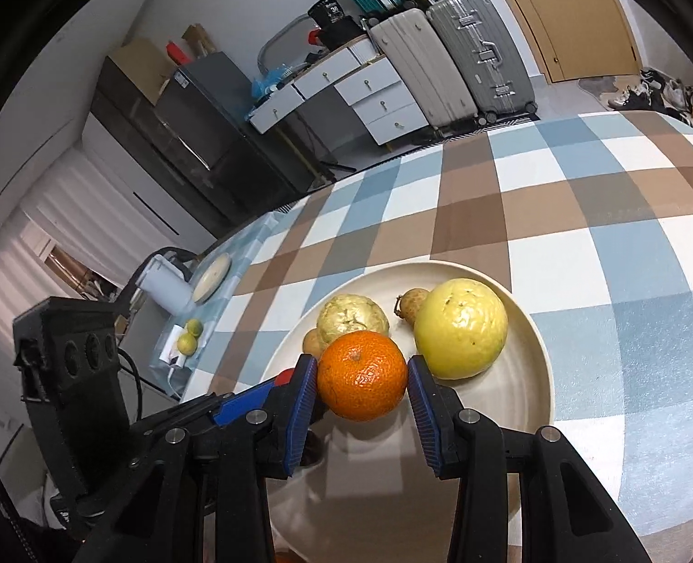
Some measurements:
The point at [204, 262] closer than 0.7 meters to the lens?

nope

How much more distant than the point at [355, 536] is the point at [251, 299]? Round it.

0.3 meters

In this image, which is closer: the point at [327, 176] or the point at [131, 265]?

the point at [327, 176]

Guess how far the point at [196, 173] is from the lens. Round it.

2.7 meters

